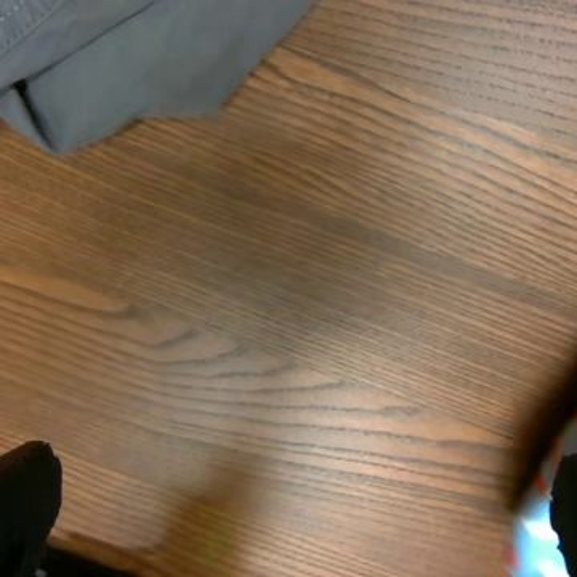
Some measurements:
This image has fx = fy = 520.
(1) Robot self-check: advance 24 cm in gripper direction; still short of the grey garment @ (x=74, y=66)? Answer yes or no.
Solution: no
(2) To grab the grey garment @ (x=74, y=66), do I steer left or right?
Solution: left
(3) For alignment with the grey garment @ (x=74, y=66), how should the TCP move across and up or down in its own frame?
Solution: left by 9.4 cm, up by 6.1 cm
